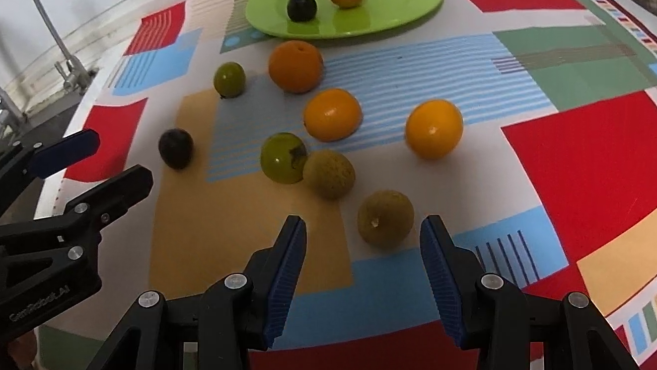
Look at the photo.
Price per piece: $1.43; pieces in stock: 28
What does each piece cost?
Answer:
$1.43
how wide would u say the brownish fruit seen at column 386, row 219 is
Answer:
approximately 2.6 centimeters
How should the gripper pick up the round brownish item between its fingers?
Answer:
Gently, squeezing evenly from both sides.
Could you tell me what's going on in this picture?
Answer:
Black robot gripper fingers reach over a colourful patchwork-patterned surface scattered with small round fruit-like objects, with part of a green plate at the top.
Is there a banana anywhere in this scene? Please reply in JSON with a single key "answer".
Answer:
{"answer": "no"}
